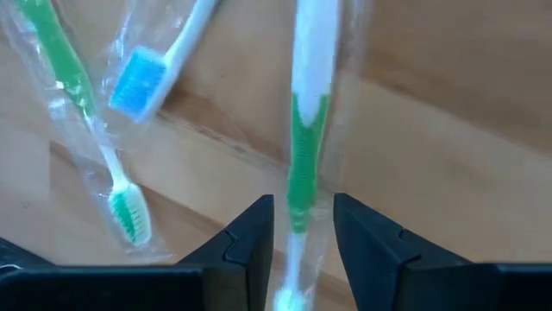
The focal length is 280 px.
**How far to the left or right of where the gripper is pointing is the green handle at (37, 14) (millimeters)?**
113 mm left

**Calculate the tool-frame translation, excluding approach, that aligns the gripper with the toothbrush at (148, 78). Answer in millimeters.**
62 mm left, 46 mm up

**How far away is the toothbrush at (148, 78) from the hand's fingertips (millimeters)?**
78 mm

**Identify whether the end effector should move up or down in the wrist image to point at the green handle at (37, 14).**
Up

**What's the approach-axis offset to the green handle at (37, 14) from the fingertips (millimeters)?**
33 mm

